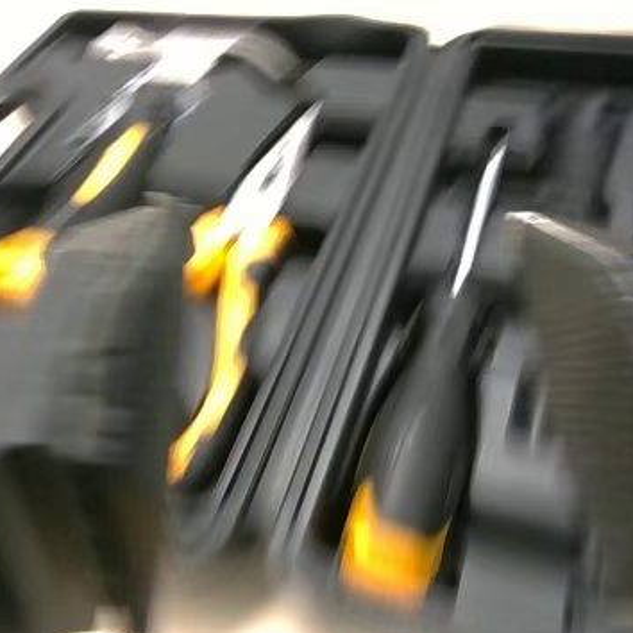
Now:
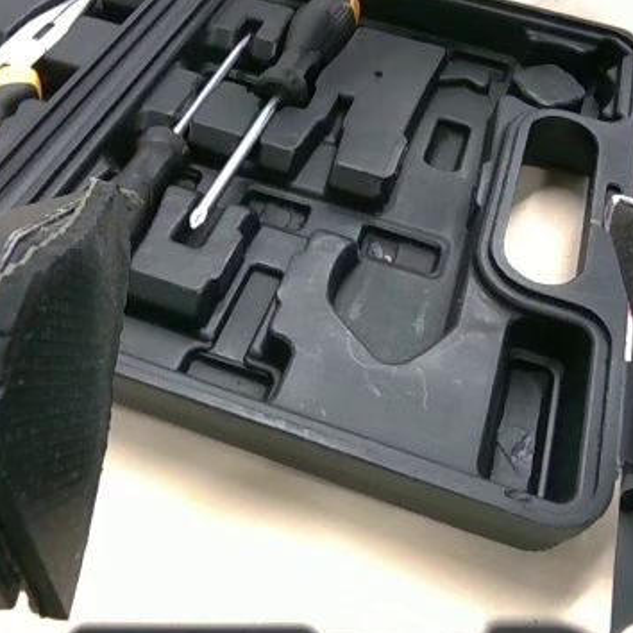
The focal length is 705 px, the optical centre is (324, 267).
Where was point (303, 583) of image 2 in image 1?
out of view
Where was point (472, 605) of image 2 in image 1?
out of view
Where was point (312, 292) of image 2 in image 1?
out of view
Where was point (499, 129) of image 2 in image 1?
out of view
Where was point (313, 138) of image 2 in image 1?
hidden
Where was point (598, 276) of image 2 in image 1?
out of view
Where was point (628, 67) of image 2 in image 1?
out of view
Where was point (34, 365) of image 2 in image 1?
on the gripper
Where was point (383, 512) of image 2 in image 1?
out of view
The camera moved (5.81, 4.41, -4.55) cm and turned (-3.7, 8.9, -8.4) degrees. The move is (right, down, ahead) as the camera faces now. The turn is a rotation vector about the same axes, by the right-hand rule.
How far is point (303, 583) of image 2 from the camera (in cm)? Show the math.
Match in image 1: out of view, so can't triangulate
Depth ≈ 19.4 cm
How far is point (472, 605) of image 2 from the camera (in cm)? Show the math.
Match in image 1: out of view, so can't triangulate
Depth ≈ 19.2 cm
